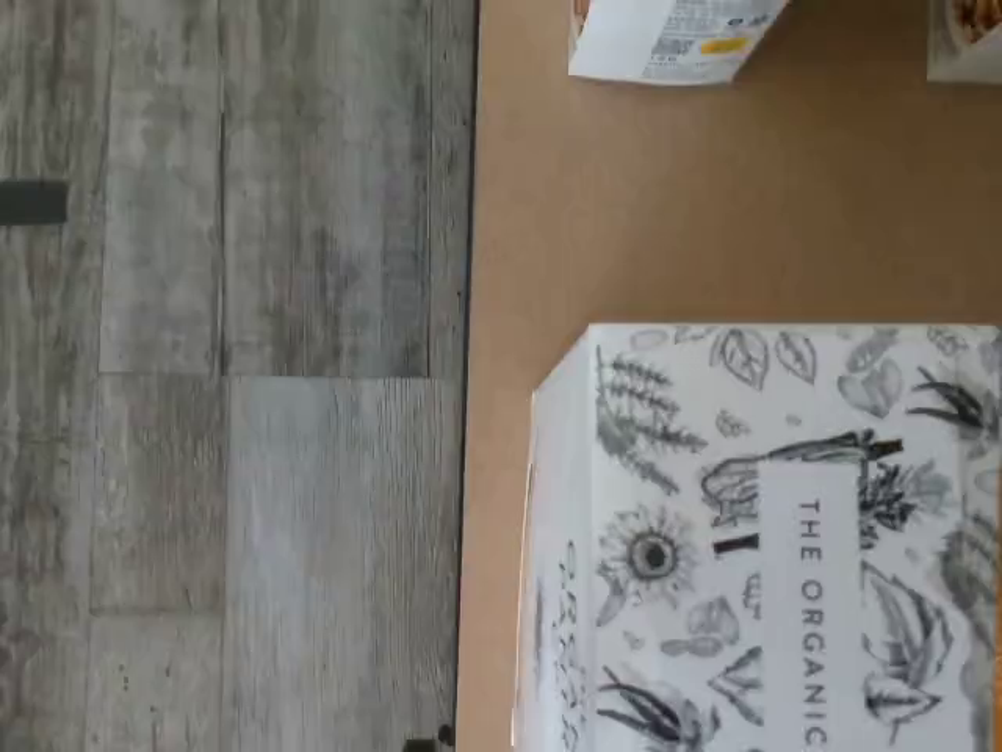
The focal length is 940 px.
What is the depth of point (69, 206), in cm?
39.6
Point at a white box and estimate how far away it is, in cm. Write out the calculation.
Pixel: (669, 43)
Opposite edges: (570, 42), (758, 42)
Size in pixels = 758 - 570 = 188 px
Physical size: about 5.9 cm
Depth = focal length * physical size / size in pixels = 940 * 5.9 / 188 = 29.5 cm
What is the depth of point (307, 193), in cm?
40.1
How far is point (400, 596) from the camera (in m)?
0.392
